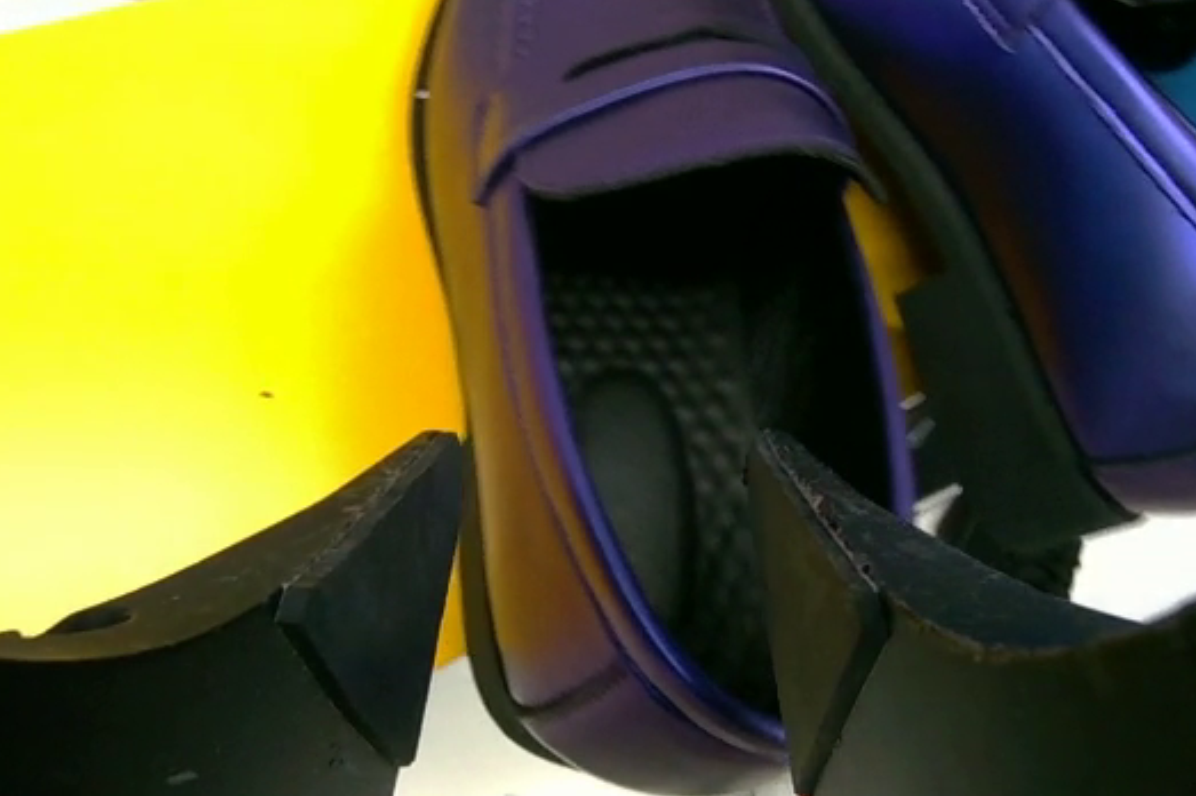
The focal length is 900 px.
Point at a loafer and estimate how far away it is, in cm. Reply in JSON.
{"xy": [639, 163], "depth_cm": 17.9}
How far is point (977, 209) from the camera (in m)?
0.234
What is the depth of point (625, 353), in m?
0.234
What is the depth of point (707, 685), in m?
0.150
